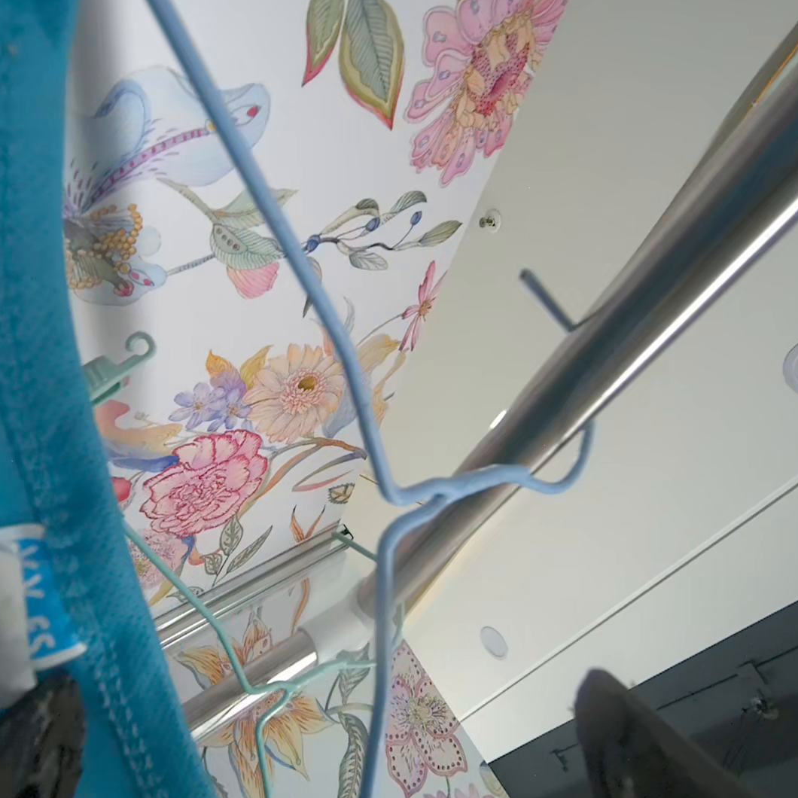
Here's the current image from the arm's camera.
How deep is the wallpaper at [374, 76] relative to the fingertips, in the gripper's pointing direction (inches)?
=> 13.0
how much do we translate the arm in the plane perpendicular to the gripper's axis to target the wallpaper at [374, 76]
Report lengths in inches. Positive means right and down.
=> (1.2, -4.9)
